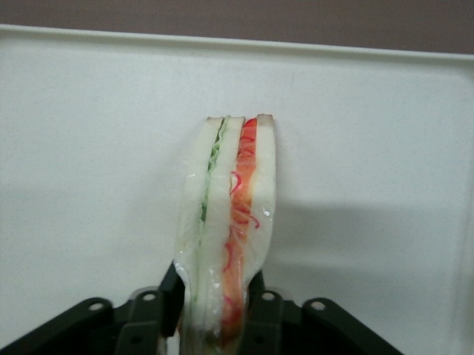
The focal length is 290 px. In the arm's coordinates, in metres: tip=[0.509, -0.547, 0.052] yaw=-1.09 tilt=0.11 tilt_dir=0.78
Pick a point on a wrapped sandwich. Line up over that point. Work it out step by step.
Wrapped sandwich: pixel (229, 222)
Where the gripper would land: (217, 273)
Offset right in the image ≈ 0.008 m
Offset up in the image ≈ 0.035 m
Image right, in the arm's axes = (cos(yaw), sin(yaw)) = (cos(-1.09), sin(-1.09)) = (0.462, -0.887)
Image up, in the arm's axes = (-sin(yaw), cos(yaw)) = (0.887, 0.462)
Move = offset right × image right + offset up × image up = 0.008 × (0.462, -0.887) + 0.035 × (0.887, 0.462) = (0.035, 0.009) m
Target = tip + move = (0.509, -0.547) + (0.035, 0.009) = (0.544, -0.538) m
Length of the move = √(0.035² + 0.009²) = 0.036 m
Lined up before the move (within 0.02 m)? 0.036 ≥ 0.02, so no
